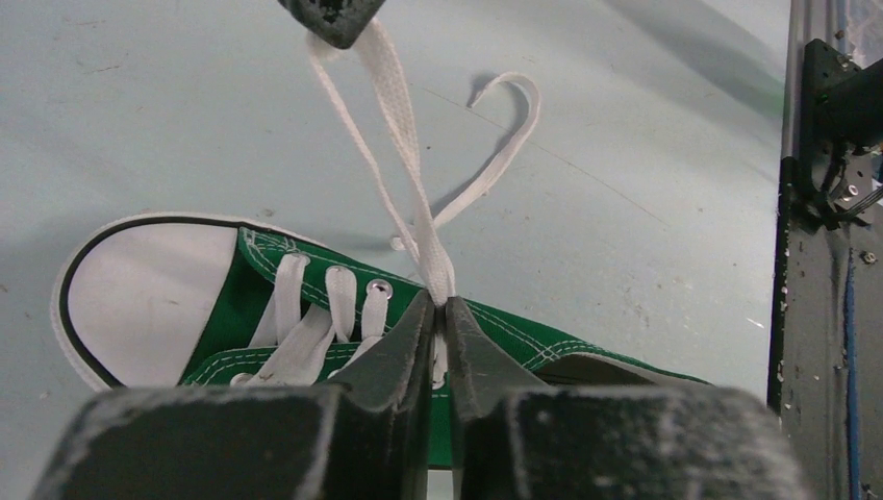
**Question:** Which of the image's two halves, right or left, should you print if you want the dark rail at (x=823, y=261) in the print?
**Answer:** right

**Question:** If the shoe at (x=250, y=303) were picked up and set down right beside the dark rail at (x=823, y=261), would it have moved mostly away from the camera or toward the camera?
**Answer:** away from the camera

**Question:** If a ripple spread out evenly in all directions from the camera, which object would it pass first, the shoe at (x=250, y=303) or the dark rail at (x=823, y=261)?
**Answer:** the shoe

**Question:** Turning the picture a quarter turn counterclockwise, is the shoe at (x=250, y=303) then above or below the dark rail at (x=823, y=261)?
**Answer:** below

